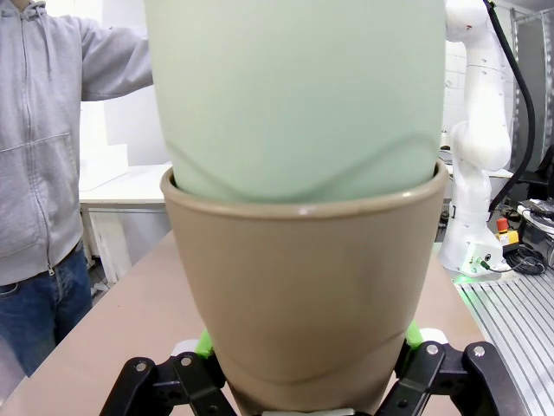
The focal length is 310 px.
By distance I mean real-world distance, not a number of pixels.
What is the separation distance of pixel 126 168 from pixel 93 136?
20.75 inches

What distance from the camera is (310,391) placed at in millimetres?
82

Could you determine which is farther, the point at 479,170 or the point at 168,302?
the point at 479,170

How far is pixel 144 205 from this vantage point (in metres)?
1.094

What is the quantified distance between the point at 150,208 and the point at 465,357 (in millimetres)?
1198

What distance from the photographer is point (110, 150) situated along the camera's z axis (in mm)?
1343

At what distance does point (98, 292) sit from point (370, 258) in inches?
95.06

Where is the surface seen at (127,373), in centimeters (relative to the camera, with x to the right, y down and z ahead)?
(-4.8, 5.1, 8.3)

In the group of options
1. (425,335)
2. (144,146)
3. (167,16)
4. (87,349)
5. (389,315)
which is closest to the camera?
(167,16)

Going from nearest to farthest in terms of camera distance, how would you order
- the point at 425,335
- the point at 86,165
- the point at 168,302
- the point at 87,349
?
the point at 425,335
the point at 87,349
the point at 168,302
the point at 86,165

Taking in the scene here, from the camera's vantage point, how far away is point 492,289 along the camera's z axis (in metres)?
0.670

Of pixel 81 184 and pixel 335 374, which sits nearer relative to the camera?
pixel 335 374

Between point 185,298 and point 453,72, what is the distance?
3703 millimetres

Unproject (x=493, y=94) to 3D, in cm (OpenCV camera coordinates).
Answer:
(50.9, -28.0, 58.1)

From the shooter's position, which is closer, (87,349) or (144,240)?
(87,349)

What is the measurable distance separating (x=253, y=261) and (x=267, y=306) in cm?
1.3

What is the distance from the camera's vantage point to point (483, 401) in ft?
0.209

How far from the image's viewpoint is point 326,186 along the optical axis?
2.42 inches

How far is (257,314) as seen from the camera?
71mm

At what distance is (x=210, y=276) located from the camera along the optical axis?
0.071m

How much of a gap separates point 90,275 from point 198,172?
267.3 cm

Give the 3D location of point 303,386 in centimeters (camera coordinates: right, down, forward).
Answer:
(0.7, 5.0, 8.1)

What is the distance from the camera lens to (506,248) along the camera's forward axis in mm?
790
